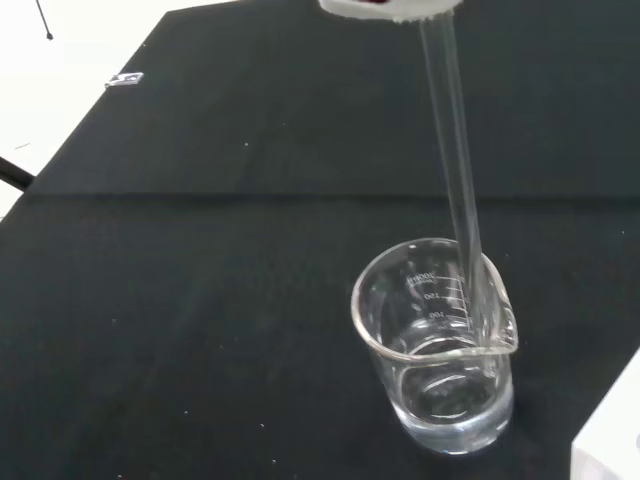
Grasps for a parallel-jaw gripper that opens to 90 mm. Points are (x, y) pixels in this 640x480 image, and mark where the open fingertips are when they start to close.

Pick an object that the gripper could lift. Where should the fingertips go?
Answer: [[342, 351], [529, 311]]

